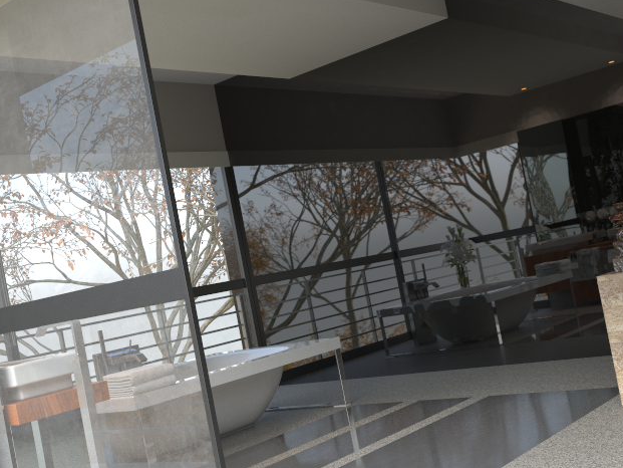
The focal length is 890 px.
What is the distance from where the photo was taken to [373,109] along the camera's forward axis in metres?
7.60

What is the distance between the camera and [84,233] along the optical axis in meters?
4.66

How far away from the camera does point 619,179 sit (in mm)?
6335

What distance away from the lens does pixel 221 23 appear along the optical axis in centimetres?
609

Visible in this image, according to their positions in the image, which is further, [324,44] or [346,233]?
[346,233]

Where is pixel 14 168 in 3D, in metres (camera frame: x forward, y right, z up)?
(4.23, -1.41, 0.31)

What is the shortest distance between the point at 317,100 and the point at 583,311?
9.79ft

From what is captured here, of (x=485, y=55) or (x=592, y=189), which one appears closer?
(x=592, y=189)

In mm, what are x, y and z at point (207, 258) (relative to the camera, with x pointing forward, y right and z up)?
(23999, -2813, -664)

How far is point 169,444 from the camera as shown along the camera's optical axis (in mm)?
1233

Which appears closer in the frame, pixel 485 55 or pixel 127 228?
pixel 485 55

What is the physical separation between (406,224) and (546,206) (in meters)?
1.25

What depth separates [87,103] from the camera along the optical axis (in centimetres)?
439

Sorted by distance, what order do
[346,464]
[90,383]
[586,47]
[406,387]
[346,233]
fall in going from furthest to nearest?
[346,233]
[406,387]
[586,47]
[346,464]
[90,383]

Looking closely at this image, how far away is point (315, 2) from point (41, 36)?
214cm

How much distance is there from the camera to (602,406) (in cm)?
476

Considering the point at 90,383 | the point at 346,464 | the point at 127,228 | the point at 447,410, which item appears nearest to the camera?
the point at 90,383

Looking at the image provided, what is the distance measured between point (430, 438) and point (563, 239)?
97.1 inches

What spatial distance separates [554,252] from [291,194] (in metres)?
2.60

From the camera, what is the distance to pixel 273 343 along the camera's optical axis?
8.55 m

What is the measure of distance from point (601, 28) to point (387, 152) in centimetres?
201

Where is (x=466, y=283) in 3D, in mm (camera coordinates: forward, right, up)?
(7173, 1256, -401)

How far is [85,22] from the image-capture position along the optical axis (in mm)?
4312
